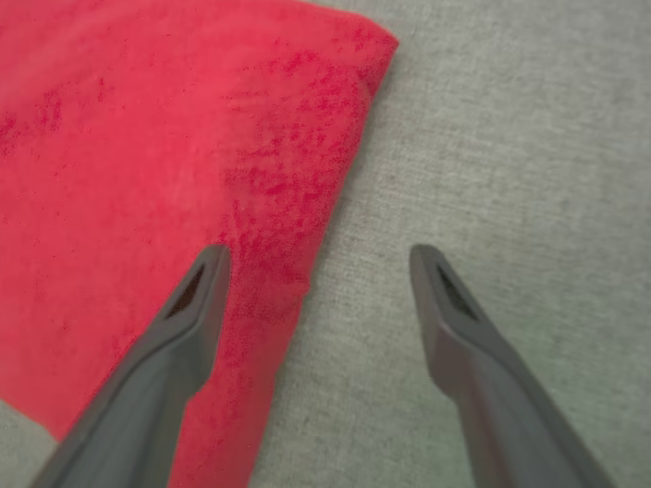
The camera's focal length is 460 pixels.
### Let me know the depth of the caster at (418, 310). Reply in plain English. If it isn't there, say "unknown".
unknown

